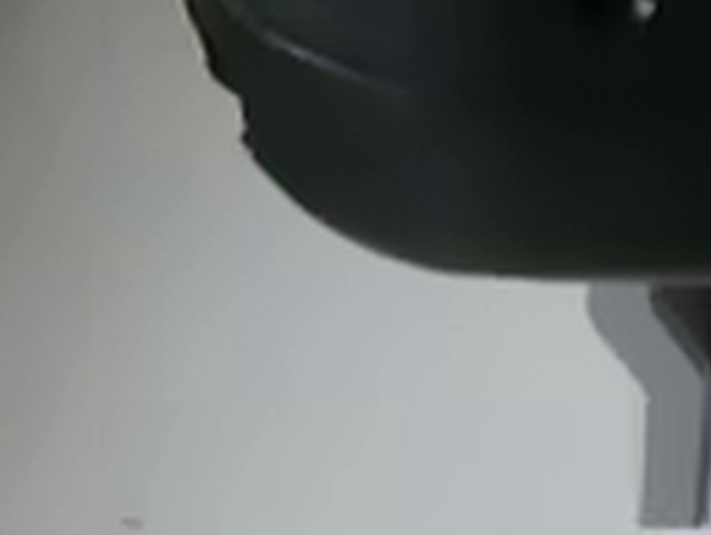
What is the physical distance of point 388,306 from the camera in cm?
148.2

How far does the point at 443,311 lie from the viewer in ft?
4.771

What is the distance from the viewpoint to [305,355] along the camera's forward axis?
1.486 m

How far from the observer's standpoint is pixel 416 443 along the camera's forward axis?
4.526 ft

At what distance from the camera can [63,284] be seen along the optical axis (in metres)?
1.663

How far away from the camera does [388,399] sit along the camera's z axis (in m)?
1.418

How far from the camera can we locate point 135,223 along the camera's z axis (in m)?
1.677

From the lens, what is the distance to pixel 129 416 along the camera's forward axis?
152.0 centimetres

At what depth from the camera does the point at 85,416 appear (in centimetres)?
154.2
